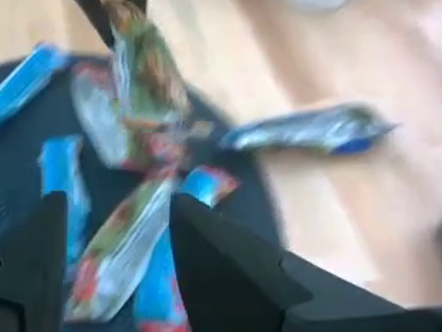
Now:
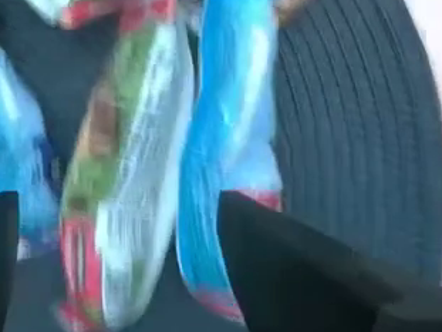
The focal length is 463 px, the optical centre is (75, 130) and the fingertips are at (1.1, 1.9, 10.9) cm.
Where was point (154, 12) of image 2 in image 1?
[162, 176]
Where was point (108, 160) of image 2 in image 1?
[118, 233]
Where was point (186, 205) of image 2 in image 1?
[148, 279]
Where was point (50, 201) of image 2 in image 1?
[79, 248]
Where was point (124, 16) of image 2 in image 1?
[147, 175]
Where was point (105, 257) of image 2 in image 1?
[100, 283]
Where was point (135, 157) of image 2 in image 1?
[131, 239]
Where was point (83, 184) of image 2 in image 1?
[100, 243]
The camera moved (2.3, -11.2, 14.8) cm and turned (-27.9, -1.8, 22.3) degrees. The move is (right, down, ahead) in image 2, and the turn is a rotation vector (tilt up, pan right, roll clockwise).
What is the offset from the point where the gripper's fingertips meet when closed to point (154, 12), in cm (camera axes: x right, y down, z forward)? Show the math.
Same point in image 1: (162, 176)
Lens distortion: small
Without the rotation = (162, 176) rotated by (27.9, 1.8, -22.3) degrees = (151, -99)
Shift in y = -99 - 12 = -111 px
Pixels from centre = -99 - 130 = -229 px
Depth = (focal length * move down - pixels from centre * move ahead) / shift = (463 * (-11.2) - (-229) * 14.8) / (-111) = (-5185.6 - (-3389.2)) / (-111) = -1796.4 / (-111) = 16.2 cm
Right of the camera = (x - centre x) * depth / focal length = (154 - 75) * 16.2 / 463 = 2.8 cm
Down from the camera = (y - centre y) * depth / focal length = (12 - 130) * 16.2 / 463 = -4.1 cm
From the fingertips = (right, down, depth) - fingertips = (2.8, -4.1, 16.2) - (1.1, 1.9, 10.9) = (1.7, -6.0, 5.3) cm
Would closing now pinch that exact spot? no
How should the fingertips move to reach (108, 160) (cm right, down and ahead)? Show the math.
Same point in image 1: (118, 233)
Lens distortion: small
Without the rotation = (118, 233) rotated by (27.9, 1.8, -22.3) degrees = (126, -20)
Shift in y = -20 - 160 = -180 px
Pixels from centre = -20 - 130 = -150 px
Depth = (focal length * move down - pixels from centre * move ahead) / shift = (463 * (-11.2) - (-150) * 14.8) / (-180) = (-5185.6 - (-2220)) / (-180) = -2965.6 / (-180) = 16.5 cm
Right of the camera = (x - centre x) * depth / focal length = (108 - 75) * 16.5 / 463 = 1.2 cm
Down from the camera = (y - centre y) * depth / focal length = (160 - 130) * 16.5 / 463 = 1.1 cm
From the fingertips = (right, down, depth) - fingertips = (1.2, 1.1, 16.5) - (1.1, 1.9, 10.9) = (0.1, -0.8, 5.6) cm
Would closing now pinch that exact spot? no
